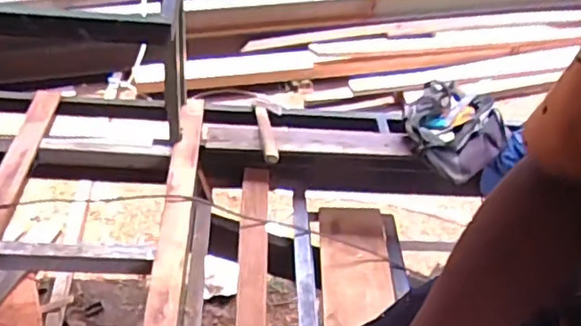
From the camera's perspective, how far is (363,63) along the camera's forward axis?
268.2 centimetres

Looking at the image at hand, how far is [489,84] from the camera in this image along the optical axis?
97.03 inches

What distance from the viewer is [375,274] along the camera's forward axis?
1538 millimetres

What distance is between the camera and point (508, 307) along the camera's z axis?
45.5 centimetres

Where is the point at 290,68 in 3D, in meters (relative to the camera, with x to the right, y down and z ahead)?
(0.002, -0.431, 2.690)

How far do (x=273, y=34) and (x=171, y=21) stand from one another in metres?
1.39

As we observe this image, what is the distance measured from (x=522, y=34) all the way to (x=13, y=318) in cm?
227.5

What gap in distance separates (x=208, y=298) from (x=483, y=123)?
104.1 centimetres

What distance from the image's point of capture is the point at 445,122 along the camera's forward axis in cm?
154.2

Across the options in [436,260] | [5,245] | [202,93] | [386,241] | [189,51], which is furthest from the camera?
[202,93]

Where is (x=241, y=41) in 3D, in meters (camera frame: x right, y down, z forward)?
(-0.218, -0.540, 2.609)

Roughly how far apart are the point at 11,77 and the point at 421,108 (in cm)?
194.7

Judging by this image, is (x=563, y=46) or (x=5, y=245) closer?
(x=5, y=245)

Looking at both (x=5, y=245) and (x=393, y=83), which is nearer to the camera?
(x=5, y=245)

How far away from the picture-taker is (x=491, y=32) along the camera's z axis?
2575mm

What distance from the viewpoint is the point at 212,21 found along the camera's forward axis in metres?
2.62

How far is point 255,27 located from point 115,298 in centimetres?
133.6

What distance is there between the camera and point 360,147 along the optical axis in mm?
1522

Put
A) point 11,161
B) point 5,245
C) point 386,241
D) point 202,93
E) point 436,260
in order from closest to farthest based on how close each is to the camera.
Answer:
point 5,245 → point 11,161 → point 386,241 → point 436,260 → point 202,93

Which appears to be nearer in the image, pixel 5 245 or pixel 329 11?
pixel 5 245

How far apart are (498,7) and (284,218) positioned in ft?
4.28

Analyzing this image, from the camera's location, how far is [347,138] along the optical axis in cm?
156.7

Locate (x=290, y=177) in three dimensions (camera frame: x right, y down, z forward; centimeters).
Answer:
(-0.1, 3.8, 153.0)
